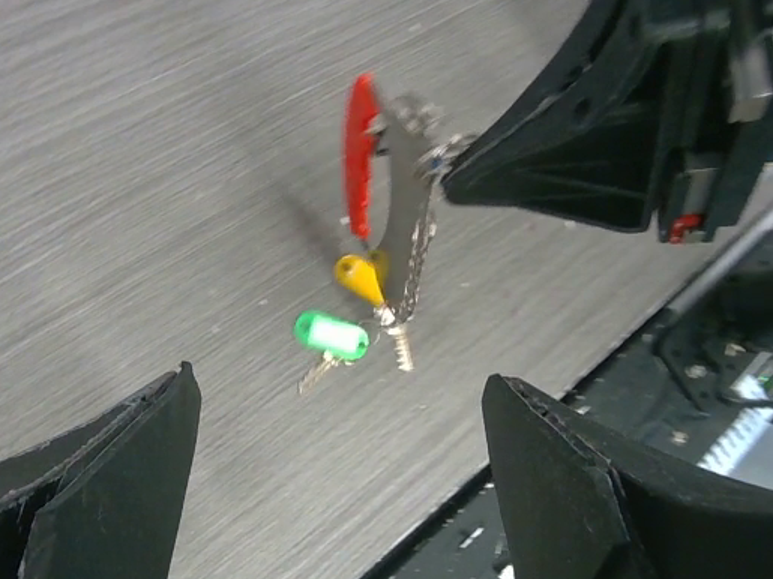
The forward offset of the silver key at column 327, row 362 from the gripper's fingertips along the tool axis is 13.5 cm.
For the fingers to line up with the silver key at column 327, row 362, the hand should shift 1.4 cm left.
